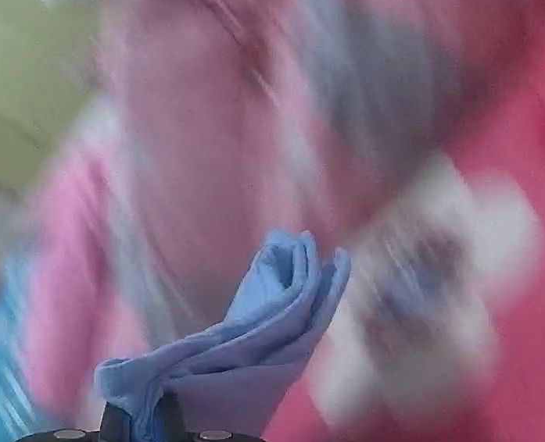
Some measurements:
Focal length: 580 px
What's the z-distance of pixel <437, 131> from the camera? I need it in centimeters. approx. 49.1 cm
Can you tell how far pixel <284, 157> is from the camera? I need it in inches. approx. 21.6 in
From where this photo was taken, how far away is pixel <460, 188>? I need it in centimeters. approx. 47.3 cm
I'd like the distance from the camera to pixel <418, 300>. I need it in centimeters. approx. 44.3 cm
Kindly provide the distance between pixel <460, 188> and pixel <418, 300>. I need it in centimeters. approx. 10.2 cm
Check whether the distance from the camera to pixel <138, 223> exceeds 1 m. no
